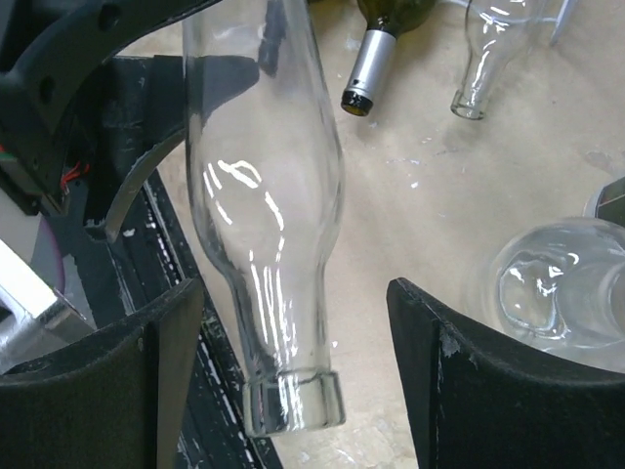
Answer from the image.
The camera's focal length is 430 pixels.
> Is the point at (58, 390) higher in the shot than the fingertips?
no
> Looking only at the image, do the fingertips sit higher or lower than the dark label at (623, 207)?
lower
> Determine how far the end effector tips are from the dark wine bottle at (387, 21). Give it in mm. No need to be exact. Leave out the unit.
302
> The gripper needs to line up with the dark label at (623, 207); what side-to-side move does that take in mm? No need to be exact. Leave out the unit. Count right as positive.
+212
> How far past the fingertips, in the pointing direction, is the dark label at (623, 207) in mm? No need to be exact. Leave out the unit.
106
